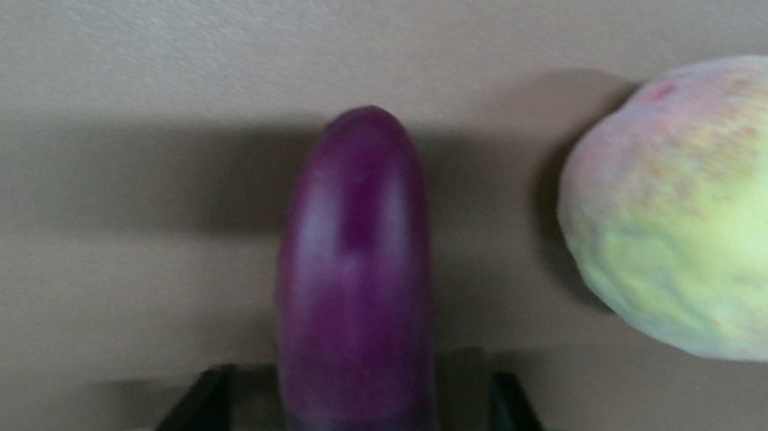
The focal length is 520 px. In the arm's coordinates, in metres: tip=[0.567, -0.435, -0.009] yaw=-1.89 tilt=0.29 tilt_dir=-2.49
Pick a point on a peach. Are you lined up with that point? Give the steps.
Peach: at (694, 210)
Where the gripper would land: (360, 389)
Error right in the image ≈ 0.064 m
Error up in the image ≈ 0.070 m
Image right, in the arm's axes = (cos(yaw), sin(yaw)) = (cos(-1.89), sin(-1.89)) = (-0.314, -0.949)
Image up, in the arm's axes = (-sin(yaw), cos(yaw)) = (0.949, -0.314)
Move = error right * image right + error up * image up = 0.064 * (-0.314, -0.949) + 0.070 * (0.949, -0.314) = (0.046, -0.083) m
Goal = tip + move = (0.567, -0.435) + (0.046, -0.083) = (0.613, -0.518) m
Length of the move = sqrt(0.046^2 + (-0.083)^2) = 0.095 m
Lined up (within 0.02 m)? 0.095 >= 0.02, so no
